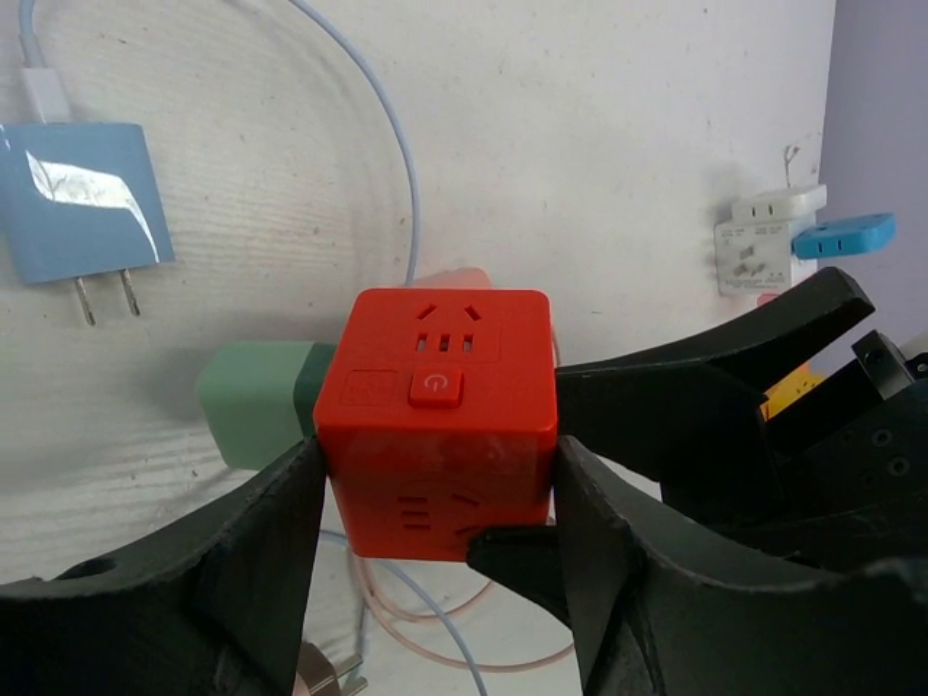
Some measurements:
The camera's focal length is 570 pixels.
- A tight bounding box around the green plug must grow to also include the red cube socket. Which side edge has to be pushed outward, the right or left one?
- right
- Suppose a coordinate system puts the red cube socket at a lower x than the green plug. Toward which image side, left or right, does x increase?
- left
